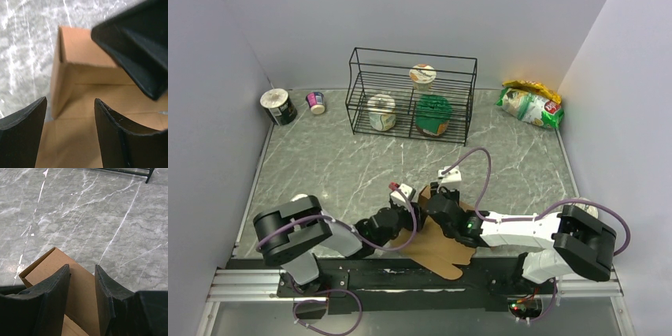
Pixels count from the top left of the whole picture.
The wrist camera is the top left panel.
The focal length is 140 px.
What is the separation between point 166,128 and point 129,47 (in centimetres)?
18.6

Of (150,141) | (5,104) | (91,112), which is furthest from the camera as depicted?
(91,112)

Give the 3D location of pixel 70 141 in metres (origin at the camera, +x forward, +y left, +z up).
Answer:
(0.172, 0.017, -0.073)

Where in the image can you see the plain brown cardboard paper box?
[86,75]

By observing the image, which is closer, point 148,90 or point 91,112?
point 148,90

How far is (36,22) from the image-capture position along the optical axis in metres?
0.23

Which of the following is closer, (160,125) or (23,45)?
(23,45)

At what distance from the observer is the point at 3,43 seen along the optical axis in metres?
0.20

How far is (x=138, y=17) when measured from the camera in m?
0.09

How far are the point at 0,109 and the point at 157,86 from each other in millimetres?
168

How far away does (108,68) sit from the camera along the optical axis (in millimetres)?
116

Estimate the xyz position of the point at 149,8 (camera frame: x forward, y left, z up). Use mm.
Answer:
(79, -37, 42)

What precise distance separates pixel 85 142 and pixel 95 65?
11.4 cm

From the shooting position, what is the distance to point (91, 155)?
0.565 ft

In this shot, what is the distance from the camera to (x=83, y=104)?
198 millimetres

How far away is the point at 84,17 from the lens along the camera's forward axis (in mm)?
272

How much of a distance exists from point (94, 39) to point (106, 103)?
114 millimetres

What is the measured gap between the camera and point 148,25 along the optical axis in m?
0.08
